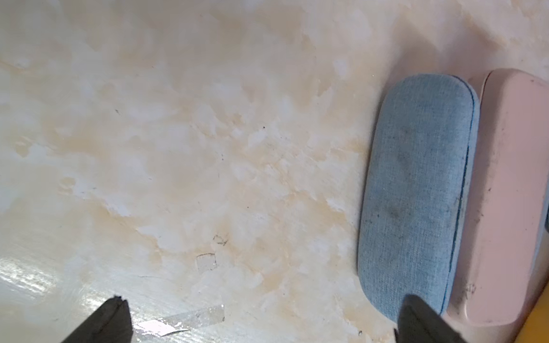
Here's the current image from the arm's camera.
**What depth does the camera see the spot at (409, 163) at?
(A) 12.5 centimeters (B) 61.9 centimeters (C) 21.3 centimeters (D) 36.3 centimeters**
C

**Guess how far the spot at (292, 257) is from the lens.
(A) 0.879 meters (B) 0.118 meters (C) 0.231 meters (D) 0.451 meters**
C

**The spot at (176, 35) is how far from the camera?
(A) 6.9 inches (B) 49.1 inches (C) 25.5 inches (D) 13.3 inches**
A

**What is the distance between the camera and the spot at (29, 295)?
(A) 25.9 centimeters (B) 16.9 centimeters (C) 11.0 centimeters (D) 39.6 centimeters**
B

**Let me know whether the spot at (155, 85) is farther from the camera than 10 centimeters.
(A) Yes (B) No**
A

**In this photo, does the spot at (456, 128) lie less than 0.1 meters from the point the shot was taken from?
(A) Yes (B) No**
B

